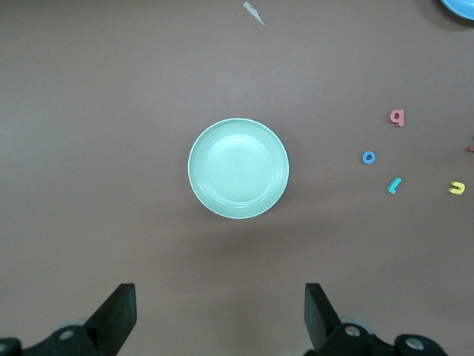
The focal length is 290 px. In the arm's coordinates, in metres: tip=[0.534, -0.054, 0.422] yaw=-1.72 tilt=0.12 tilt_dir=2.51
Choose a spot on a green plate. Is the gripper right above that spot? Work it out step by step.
Green plate: at (238, 168)
Spot straight below the gripper: (246, 171)
Error right in the image ≈ -0.015 m
Error up in the image ≈ 0.006 m
Image right, in the arm's axes = (cos(yaw), sin(yaw)) = (cos(-1.72), sin(-1.72)) = (-0.149, -0.989)
Image up, in the arm's axes = (-sin(yaw), cos(yaw)) = (0.989, -0.149)
Move = error right × image right + error up × image up = -0.015 × (-0.149, -0.989) + 0.006 × (0.989, -0.149) = (0.008, 0.014) m
Goal = tip + move = (0.534, -0.054) + (0.008, 0.014) = (0.542, -0.040) m
Length of the move = √(0.008² + 0.014²) = 0.016 m
Lined up (within 0.02 m)? 0.016 < 0.02, so yes
